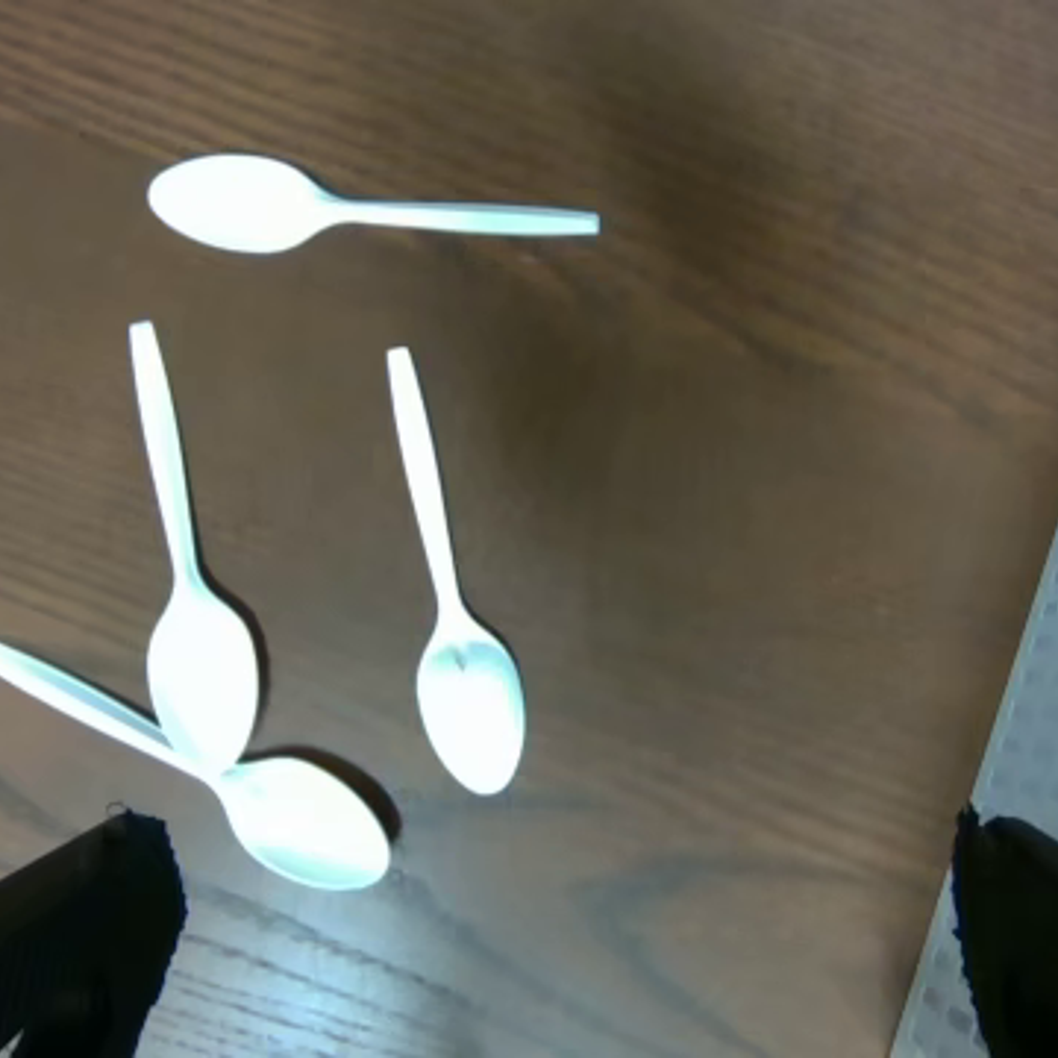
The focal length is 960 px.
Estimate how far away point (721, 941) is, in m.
0.351
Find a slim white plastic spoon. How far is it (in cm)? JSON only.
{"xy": [304, 824], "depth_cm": 33.7}
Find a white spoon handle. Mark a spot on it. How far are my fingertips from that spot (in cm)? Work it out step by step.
Where the fingertips would meet: at (550, 866), depth ≈ 9.5 cm
White spoon handle: at (148, 362), depth ≈ 35.8 cm
Ahead = object depth − fingertip depth = 35.8 − 9.5 = 26.3 cm
Right of the fingertips ≈ -15.4 cm
Down from the fingertips ≈ -9.6 cm
Distance = √(ahead² + right² + down²) = √(26.3² + (-15.4)² + (-9.6)²) = 32.0 cm
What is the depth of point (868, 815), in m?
0.361
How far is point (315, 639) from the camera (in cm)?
35.1
